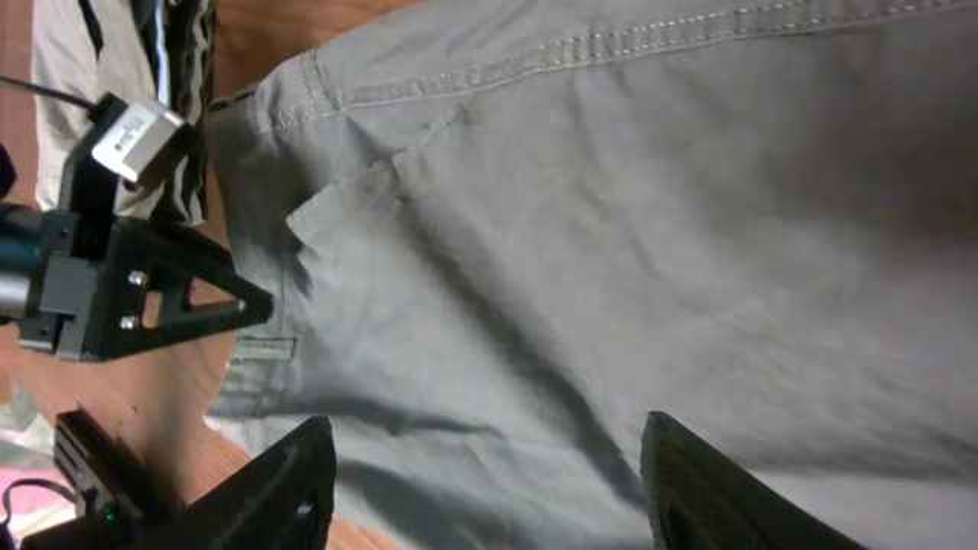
In the gripper's forward direction, the gap from the tips to the grey cloth located at [602, 211] measures 5 in.
To center the grey cloth located at [602, 211] on the tool axis, the gripper moves 2 in right and 0 in up.
